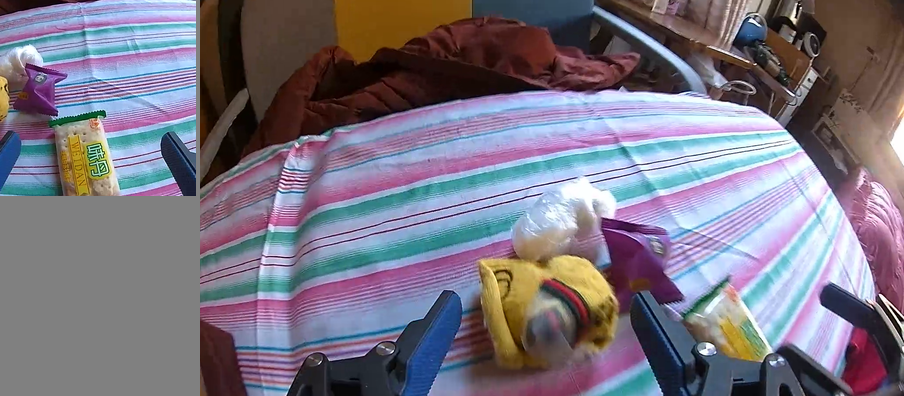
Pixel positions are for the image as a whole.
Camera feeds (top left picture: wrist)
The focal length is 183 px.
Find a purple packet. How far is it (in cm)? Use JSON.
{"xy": [39, 94], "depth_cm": 19.3}
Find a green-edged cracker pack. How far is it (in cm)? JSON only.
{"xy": [88, 169], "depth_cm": 14.8}
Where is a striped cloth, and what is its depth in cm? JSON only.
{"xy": [150, 39], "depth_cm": 27.4}
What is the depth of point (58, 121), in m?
0.19
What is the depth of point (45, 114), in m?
0.21
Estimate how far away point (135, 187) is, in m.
0.15
